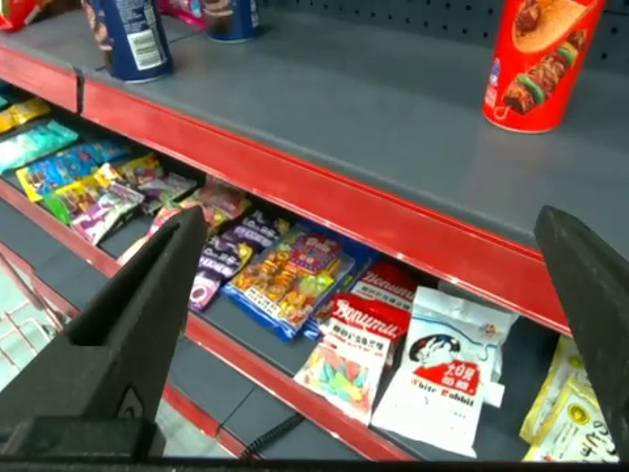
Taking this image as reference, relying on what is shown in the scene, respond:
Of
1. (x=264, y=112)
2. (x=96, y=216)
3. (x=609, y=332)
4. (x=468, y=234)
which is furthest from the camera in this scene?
(x=96, y=216)

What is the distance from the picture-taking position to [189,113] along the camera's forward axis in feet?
1.311

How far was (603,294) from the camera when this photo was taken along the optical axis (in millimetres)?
90

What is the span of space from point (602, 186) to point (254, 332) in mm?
550

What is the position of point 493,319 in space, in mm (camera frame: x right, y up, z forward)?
(268, -125, 633)

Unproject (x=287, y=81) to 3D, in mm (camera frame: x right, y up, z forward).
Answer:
(-26, 157, 445)

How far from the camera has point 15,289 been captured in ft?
5.006

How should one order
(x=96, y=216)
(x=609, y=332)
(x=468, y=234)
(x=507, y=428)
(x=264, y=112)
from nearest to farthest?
(x=609, y=332) → (x=468, y=234) → (x=264, y=112) → (x=507, y=428) → (x=96, y=216)

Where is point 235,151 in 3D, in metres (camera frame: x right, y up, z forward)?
(-0.065, 0.070, 0.365)

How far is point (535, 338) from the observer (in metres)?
0.673

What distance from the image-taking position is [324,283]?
2.421ft

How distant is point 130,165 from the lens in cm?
108.3

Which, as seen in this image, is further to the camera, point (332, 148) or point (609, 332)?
point (332, 148)

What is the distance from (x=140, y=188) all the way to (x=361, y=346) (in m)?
0.660

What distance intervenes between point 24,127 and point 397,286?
117.2cm

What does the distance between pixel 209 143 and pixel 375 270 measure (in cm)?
47.3

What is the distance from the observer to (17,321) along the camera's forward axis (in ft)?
4.652

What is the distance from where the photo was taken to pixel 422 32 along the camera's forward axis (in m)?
0.533

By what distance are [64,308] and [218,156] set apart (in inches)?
48.13

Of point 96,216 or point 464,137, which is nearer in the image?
point 464,137

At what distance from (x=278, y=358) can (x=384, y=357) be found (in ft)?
0.547

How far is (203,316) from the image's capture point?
2.442 feet
